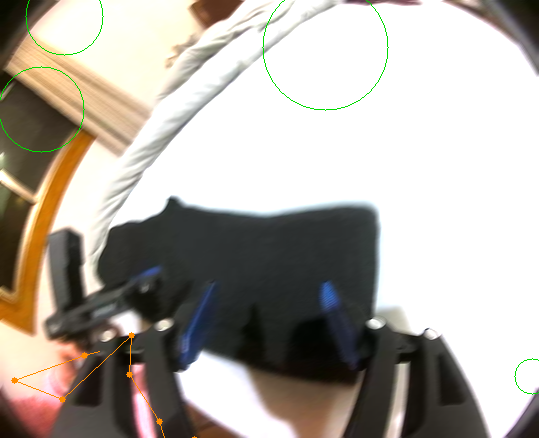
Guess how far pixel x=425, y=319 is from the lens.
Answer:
11.5 centimetres
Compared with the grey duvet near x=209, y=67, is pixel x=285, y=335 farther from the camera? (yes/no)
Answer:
no
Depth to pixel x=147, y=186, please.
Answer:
56.4 centimetres
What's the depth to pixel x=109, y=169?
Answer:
105.7 centimetres
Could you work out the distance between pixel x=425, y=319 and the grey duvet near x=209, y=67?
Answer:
88.2 centimetres
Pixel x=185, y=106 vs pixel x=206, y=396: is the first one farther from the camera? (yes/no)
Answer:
yes
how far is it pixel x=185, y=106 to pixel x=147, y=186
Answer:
31.2 centimetres
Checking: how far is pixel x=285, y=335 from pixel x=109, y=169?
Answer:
151.2 centimetres
